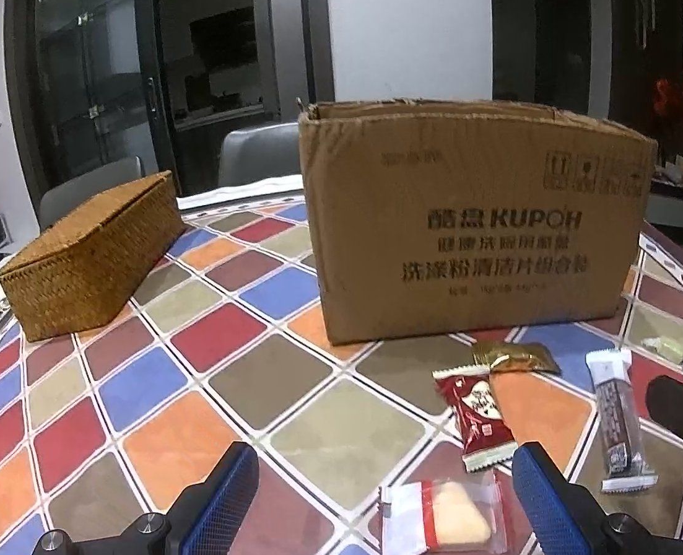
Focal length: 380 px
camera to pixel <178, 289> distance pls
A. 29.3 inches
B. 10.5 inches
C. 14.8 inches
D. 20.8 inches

C

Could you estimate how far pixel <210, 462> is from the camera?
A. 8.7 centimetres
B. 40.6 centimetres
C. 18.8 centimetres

C

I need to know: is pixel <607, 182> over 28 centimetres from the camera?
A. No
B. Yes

A

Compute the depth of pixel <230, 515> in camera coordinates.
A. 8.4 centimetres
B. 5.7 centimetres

A

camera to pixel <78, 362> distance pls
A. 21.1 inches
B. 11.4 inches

B

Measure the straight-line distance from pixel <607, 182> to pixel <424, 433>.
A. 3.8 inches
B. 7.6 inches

B

